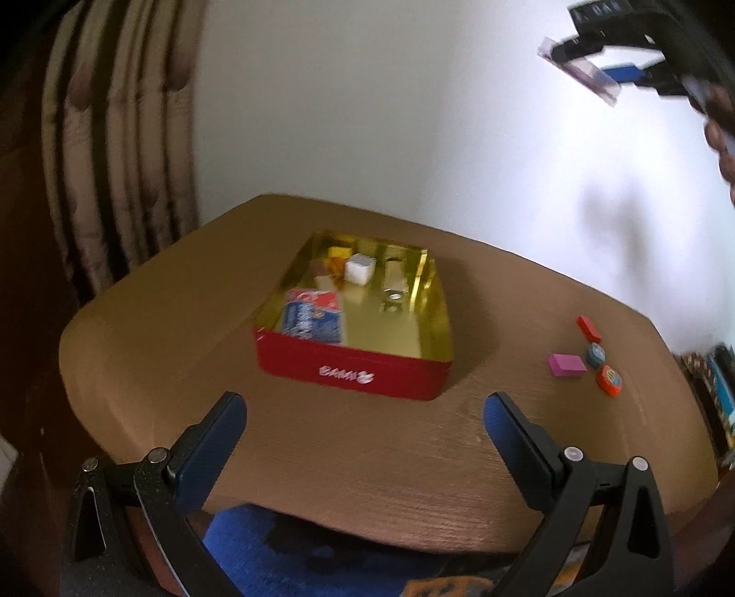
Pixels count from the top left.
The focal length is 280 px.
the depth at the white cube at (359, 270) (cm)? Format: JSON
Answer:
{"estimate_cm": 37.7}
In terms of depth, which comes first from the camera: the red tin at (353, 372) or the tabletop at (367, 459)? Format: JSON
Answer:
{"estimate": "tabletop"}
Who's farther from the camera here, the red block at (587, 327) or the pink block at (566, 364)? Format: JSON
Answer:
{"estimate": "red block"}
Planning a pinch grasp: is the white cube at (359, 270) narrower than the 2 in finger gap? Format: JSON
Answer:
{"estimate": true}
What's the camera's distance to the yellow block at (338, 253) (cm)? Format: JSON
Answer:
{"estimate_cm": 39.2}
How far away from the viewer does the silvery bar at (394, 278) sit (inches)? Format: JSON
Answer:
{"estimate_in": 15.1}
